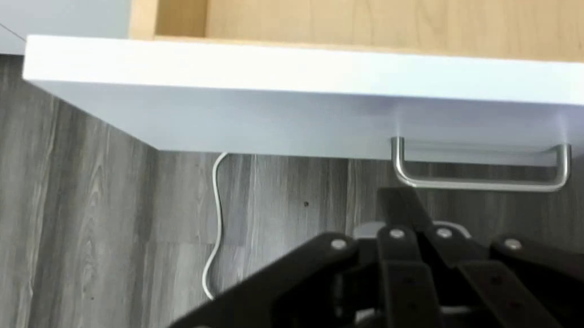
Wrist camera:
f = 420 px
Which is farther from the spot the photo was taken from, the slim metal handle at 480,184 or the surface at 399,84? The slim metal handle at 480,184 is deeper.
When you look at this photo, can you tell me which of the two, the surface at 263,229 or the surface at 395,8, is positioned farther away from the camera that took it? That's the surface at 263,229.
Range to the surface at 551,131? Answer in mm. It's 213 millimeters away.
the depth at the surface at 478,143? Answer in mm. I'd estimate 247 millimeters.
Looking at this photo, is the surface at 103,5 farther from the camera than the surface at 442,40? Reply YES or NO. YES
